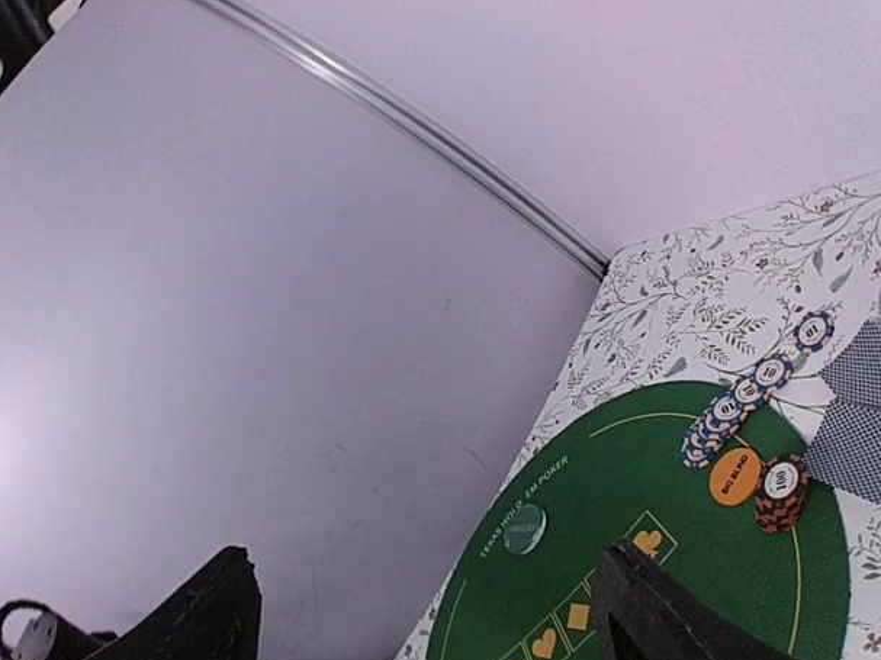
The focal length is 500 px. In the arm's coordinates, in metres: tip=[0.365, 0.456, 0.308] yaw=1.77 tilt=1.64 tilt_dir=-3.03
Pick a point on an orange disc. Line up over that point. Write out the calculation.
Orange disc: at (736, 475)
Where the gripper would land: below the picture
Gap right in the picture: about 0.037 m
Gap up in the picture: about 0.193 m
Picture right, in the arm's axes = (cos(yaw), sin(yaw)) = (cos(1.77), sin(1.77)) = (-0.198, 0.980)
Picture up, in the arm's axes = (-sin(yaw), cos(yaw)) = (-0.980, -0.198)
Move = gap right * picture right + gap up * picture up = 0.037 * (-0.198, 0.980) + 0.193 * (-0.980, -0.198) = (-0.196, -0.002) m
New position = tip + move = (0.365, 0.456) + (-0.196, -0.002) = (0.169, 0.454) m
Distance to move = sqrt((-0.196)^2 + (-0.002)^2) = 0.196 m
Lined up to begin with (within 0.02 m)? 0.196 >= 0.02, so no
